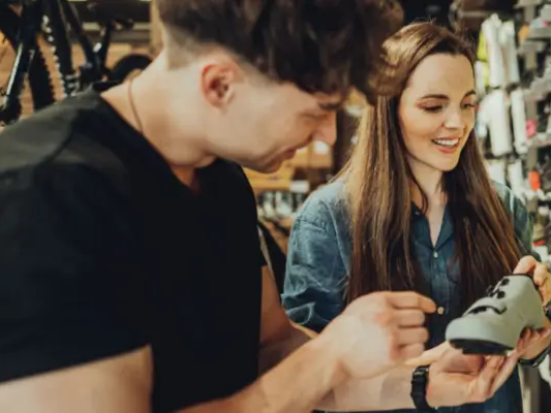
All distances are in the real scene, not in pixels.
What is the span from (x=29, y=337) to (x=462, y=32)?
135 centimetres

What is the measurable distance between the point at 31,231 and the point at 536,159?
3.80 meters

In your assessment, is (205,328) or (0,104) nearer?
(205,328)

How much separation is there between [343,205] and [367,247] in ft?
0.33

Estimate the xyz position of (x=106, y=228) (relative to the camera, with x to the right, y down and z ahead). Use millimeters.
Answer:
(-175, 23, 861)

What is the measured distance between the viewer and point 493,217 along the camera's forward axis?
1707mm

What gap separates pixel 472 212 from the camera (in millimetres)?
1709

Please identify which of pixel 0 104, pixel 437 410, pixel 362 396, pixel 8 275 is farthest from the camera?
pixel 0 104

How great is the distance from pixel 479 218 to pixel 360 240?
0.27 m

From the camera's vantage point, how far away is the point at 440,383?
54.3 inches

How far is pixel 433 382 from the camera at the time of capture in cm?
138

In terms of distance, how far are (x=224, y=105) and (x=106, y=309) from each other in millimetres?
260

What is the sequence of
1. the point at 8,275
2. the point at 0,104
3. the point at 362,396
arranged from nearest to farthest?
the point at 8,275 < the point at 362,396 < the point at 0,104

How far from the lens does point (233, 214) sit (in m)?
1.13

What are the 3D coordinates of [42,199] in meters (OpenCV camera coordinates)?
(-0.23, -0.01, 0.82)

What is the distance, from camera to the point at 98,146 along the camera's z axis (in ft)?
2.96

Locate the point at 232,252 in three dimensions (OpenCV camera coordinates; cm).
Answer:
(-6, 6, 109)

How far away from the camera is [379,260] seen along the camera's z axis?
5.33 ft

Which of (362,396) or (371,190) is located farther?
(371,190)

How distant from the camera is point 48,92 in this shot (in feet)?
9.41

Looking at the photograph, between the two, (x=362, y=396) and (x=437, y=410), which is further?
(x=437, y=410)

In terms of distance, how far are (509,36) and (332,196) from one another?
3.13m

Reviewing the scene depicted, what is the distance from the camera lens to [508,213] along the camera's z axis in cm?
179
